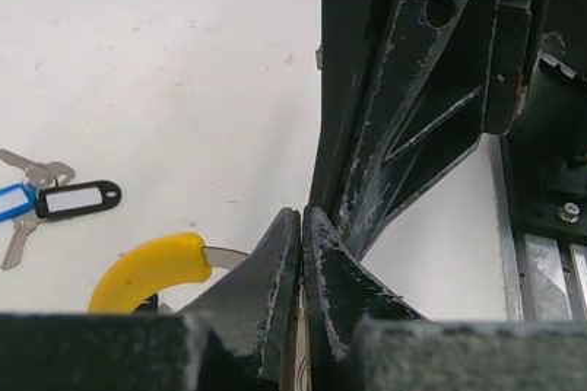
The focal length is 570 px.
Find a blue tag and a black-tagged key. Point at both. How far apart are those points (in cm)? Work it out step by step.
Blue tag: pixel (13, 202), depth ≈ 32.5 cm
Black-tagged key: pixel (81, 199), depth ≈ 33.1 cm
Difference across the image ≈ 3.6 cm
Depth difference = 33.1 - 32.5 = 0.6 cm
Straight-line distance = sqrt(difference across the image^2 + depth difference^2) = sqrt(3.6^2 + 0.6^2) = 3.6 cm
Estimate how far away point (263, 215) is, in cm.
34.8
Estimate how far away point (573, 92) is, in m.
0.38
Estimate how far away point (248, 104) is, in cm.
43.0
